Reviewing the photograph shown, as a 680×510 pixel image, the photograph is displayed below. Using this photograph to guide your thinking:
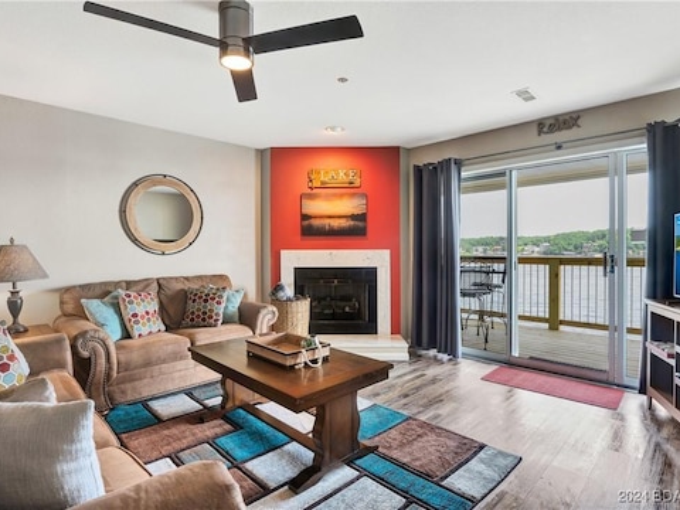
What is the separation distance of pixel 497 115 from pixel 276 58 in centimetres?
210

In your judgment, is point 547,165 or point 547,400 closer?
point 547,400

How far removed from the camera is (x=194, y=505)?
0.89 meters

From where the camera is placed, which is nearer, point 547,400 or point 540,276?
point 547,400

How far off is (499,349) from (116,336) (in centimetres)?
376

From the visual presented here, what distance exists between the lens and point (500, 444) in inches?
92.0

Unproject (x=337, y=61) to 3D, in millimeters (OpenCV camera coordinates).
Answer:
(-15, -1234, 2461)

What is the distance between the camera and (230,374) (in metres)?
2.13

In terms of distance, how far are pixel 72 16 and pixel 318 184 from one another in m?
2.76

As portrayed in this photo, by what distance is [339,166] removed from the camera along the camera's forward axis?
14.7 feet

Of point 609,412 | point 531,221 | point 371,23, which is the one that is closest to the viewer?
point 371,23

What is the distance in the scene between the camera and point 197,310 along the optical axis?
353cm

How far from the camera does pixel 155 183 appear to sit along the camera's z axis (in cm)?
382

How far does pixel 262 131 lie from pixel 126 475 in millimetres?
3284

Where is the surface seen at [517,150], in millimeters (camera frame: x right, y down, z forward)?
(1703, -999, 3728)

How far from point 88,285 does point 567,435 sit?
3.86 metres

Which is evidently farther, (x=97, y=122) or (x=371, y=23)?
(x=97, y=122)

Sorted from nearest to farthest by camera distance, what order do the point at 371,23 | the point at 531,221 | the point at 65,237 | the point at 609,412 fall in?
the point at 371,23, the point at 609,412, the point at 65,237, the point at 531,221

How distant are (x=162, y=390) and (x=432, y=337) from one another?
9.14ft

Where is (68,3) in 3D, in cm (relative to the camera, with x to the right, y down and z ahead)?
(-133, -123, 187)

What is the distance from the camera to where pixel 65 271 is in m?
3.33

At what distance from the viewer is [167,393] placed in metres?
3.07

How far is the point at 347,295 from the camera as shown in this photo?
4.61 m
